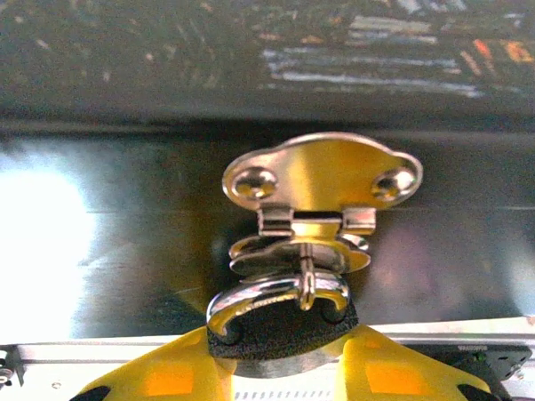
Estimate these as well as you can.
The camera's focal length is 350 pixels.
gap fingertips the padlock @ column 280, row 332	25 mm
